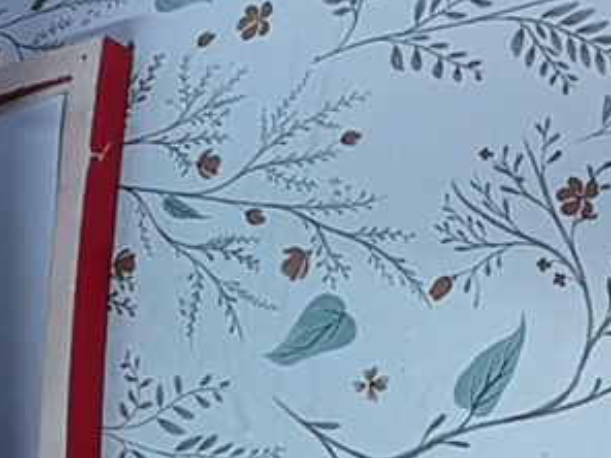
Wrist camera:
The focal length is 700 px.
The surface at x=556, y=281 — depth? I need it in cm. Estimated at 20.0 centimeters.
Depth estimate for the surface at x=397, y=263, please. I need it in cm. About 22.5 centimeters.
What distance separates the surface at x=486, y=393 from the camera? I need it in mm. That's 203 millimeters.
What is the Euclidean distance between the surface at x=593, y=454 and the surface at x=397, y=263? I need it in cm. That's roughly 8.6 centimeters.
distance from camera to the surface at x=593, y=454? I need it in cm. Maybe 18.4 centimeters.
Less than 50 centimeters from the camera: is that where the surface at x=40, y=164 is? yep
